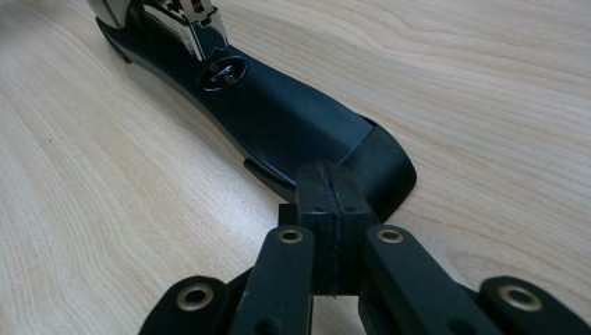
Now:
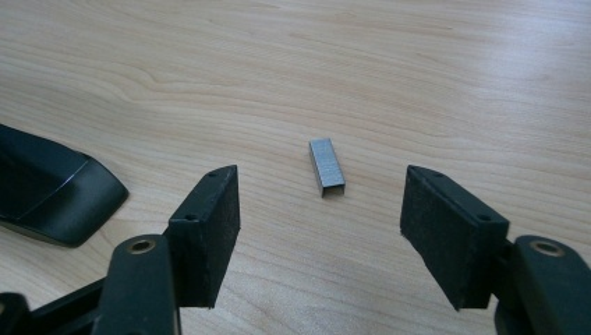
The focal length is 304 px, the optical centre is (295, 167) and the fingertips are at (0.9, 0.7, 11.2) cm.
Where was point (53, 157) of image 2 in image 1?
[327, 111]
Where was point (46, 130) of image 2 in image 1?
[290, 71]
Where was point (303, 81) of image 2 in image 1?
out of view
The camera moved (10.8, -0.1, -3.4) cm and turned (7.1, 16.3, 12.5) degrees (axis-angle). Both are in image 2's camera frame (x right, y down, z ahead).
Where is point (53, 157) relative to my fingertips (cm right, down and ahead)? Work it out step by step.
Match in image 1: (327, 111)
Lens distortion: small
With the camera's turn undone = (327, 111) rotated by (-7.1, -16.3, -12.5) degrees = (232, 153)
Disparity in x = 232 - 53 = 179 px
Pixels from centre = 232 - 295 = -63 px
Depth = (focal length * move right - pixels from centre * move ahead) / disparity = (304 * 10.8 - (-63) * (-3.4)) / 179 = (3283.2 - 214.2) / 179 = 3069 / 179 = 17.1 cm
Right of the camera = (x - centre x) * depth / focal length = (53 - 295) * 17.1 / 304 = -13.6 cm
Down from the camera = (y - centre y) * depth / focal length = (157 - 167) * 17.1 / 304 = -0.6 cm
Offset = (right, down, depth) - fingertips = (-13.6, -0.6, 17.1) - (0.9, 0.7, 11.2) = (-14.5, -1.3, 5.9) cm
If I closed now, would that point be between the fingertips? no
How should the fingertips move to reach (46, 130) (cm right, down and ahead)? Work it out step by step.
Match in image 1: (290, 71)
Lens distortion: small
With the camera's turn undone = (290, 71) rotated by (-7.1, -16.3, -12.5) degrees = (185, 120)
Disparity in x = 185 - 46 = 139 px
Pixels from centre = 185 - 295 = -110 px
Depth = (focal length * move right - pixels from centre * move ahead) / disparity = (304 * 10.8 - (-110) * (-3.4)) / 139 = (3283.2 - 374) / 139 = 2909.2 / 139 = 20.9 cm
Right of the camera ~ -17.3 cm
Down from the camera ~ -2.5 cm
Offset = (right, down, depth) - fingertips = (-17.3, -2.5, 20.9) - (0.9, 0.7, 11.2) = (-18.2, -3.2, 9.7) cm
If I closed now, would that point be between the fingertips? no
